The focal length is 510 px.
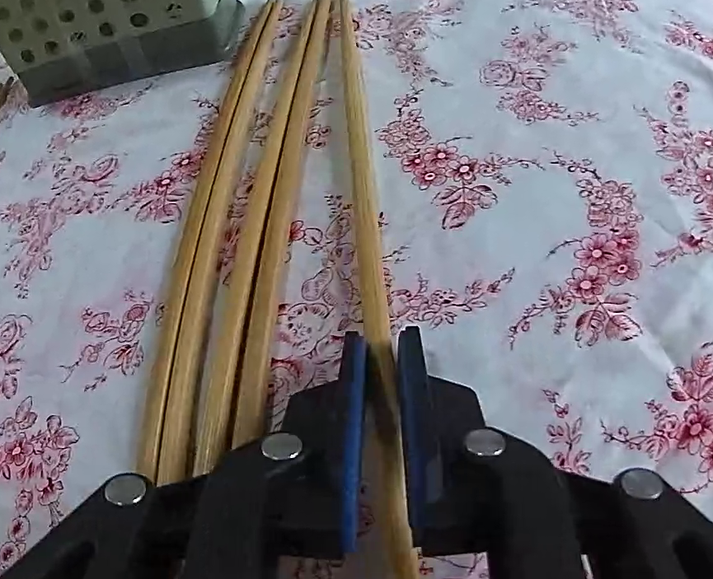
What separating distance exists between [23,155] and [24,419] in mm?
141

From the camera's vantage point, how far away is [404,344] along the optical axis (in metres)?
0.115

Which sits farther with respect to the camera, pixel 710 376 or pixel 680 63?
pixel 680 63

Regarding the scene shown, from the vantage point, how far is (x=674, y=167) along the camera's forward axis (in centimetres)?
14.9

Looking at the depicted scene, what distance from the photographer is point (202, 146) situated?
18.7cm

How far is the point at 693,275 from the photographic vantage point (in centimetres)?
12.8

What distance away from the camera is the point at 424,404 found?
9.5 centimetres

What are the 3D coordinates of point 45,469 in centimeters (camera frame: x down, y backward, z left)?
(5.8, -12.8, 9.4)

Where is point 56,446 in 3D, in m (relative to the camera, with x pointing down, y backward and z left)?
(0.051, -0.132, 0.091)

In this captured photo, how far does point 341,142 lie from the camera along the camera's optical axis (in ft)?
0.578

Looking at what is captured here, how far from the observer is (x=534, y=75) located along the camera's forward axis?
0.183m

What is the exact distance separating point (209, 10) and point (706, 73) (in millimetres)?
229

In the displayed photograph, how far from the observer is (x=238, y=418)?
12.9 centimetres

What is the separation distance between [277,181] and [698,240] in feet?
0.454

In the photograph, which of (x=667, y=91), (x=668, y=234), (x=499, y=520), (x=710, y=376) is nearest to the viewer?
(x=499, y=520)

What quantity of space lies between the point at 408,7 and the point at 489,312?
0.548ft

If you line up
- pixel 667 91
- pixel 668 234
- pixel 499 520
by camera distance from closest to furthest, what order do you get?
pixel 499 520 < pixel 668 234 < pixel 667 91

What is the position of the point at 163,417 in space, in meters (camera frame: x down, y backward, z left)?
(0.036, -0.130, 0.052)

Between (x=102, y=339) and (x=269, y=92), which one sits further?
(x=269, y=92)

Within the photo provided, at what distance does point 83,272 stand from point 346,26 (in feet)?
0.504

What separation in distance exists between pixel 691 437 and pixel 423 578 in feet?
0.246

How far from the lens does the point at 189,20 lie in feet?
0.651

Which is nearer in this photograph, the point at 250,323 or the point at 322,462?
the point at 322,462
